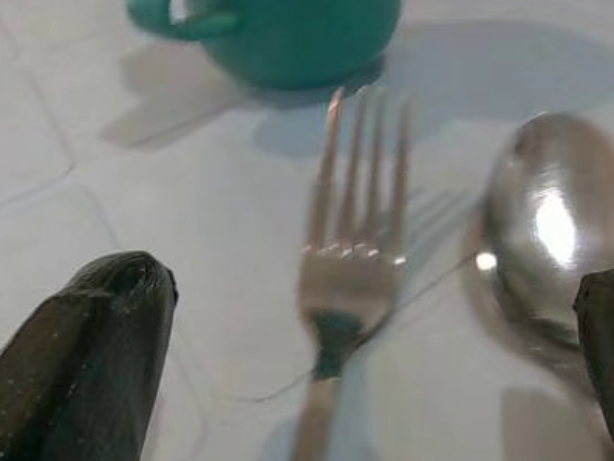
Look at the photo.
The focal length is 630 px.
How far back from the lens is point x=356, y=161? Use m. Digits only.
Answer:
0.181
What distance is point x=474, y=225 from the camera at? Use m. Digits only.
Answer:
0.161
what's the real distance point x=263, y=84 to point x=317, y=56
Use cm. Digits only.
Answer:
2.0
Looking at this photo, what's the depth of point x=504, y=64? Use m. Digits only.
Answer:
0.234
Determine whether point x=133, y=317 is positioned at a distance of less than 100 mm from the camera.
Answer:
Yep.
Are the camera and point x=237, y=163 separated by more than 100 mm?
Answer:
Yep.
